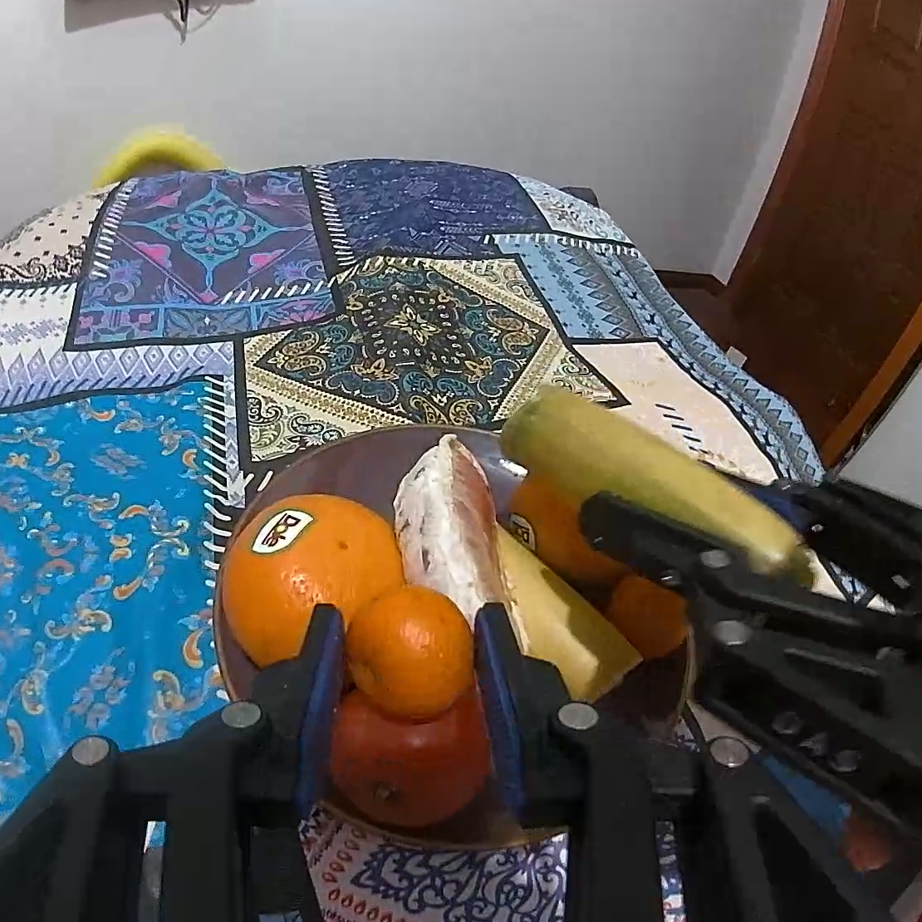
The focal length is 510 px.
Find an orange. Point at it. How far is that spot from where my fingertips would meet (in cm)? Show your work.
Where the fingertips would meet: pixel (412, 623), depth ≈ 13.1 cm
Orange: pixel (311, 548), depth ≈ 14.9 cm
Forward = object depth - fingertip depth = 14.9 - 13.1 = 1.8 cm
Right of the fingertips ≈ -3.0 cm
Down from the fingertips ≈ -1.7 cm
Total distance = √(forward² + right² + down²) = √(1.8² + (-3.0)² + (-1.7)²) = 3.9 cm
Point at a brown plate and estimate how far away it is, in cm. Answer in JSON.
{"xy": [367, 466], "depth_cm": 23.7}
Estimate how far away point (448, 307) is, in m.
0.349
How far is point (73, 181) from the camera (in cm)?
79.5
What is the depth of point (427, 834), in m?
0.131
